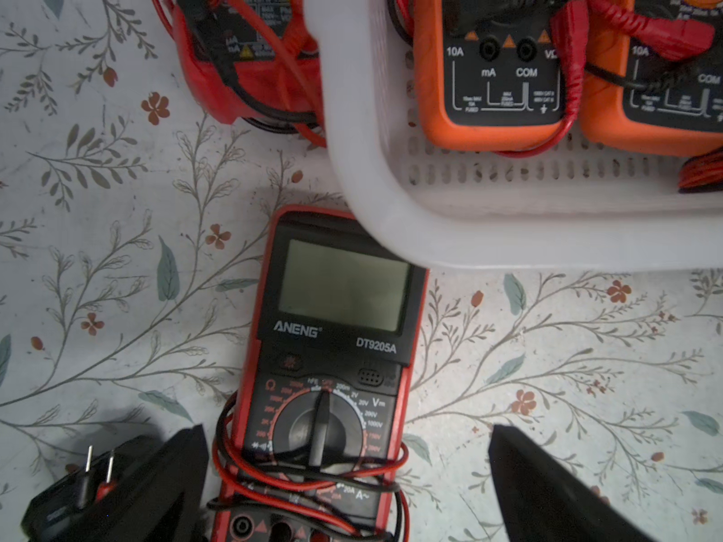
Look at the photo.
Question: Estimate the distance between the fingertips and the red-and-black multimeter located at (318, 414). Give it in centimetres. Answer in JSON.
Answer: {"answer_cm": 5.5}

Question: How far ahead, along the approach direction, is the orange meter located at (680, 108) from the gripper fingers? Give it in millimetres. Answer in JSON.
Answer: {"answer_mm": 103}

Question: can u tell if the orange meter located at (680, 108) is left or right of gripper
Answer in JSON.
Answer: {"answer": "right"}

